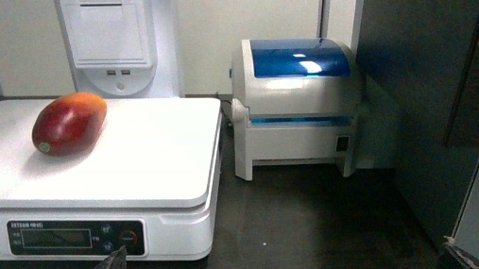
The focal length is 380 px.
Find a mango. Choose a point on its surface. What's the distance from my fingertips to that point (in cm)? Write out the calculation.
Where the fingertips would meet: pixel (275, 262), depth ~ 10.1 cm
Mango: pixel (68, 123), depth ~ 39.7 cm
Ahead = object depth - fingertip depth = 39.7 - 10.1 = 29.6 cm
Right of the fingertips ~ -18.9 cm
Down from the fingertips ~ -7.8 cm
Distance = sqrt(ahead**2 + right**2 + down**2) = sqrt(29.6**2 + (-18.9)**2 + (-7.8)**2) = 36.0 cm
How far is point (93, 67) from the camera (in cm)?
60.2
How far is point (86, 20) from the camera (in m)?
0.563
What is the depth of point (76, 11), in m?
0.556
